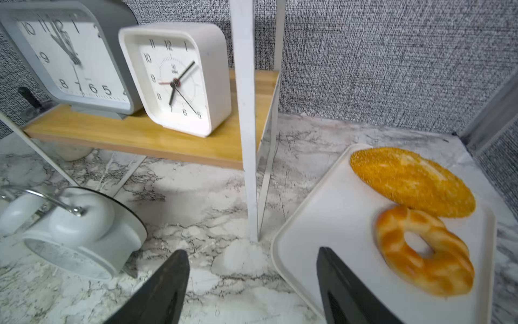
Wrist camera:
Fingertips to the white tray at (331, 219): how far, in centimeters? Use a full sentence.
The straight-line distance between the gripper tips and the white tray at (331, 219) is 23.7 cm.
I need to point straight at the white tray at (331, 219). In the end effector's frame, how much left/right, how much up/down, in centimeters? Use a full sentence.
The alignment correction needed for the white tray at (331, 219) in the gripper's frame is 12.5 cm right and 12.6 cm down.
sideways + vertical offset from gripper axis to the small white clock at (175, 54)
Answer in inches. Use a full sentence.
The alignment correction needed for the small white clock at (175, 54) in gripper coordinates is 2.5 in left and 3.6 in up.
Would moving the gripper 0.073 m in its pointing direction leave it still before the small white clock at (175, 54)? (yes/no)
Yes
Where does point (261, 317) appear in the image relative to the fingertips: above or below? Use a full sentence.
In the image, point (261, 317) is below the fingertips.
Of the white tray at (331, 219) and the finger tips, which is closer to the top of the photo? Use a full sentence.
The white tray at (331, 219) is nearer the top of the photo than the finger tips.
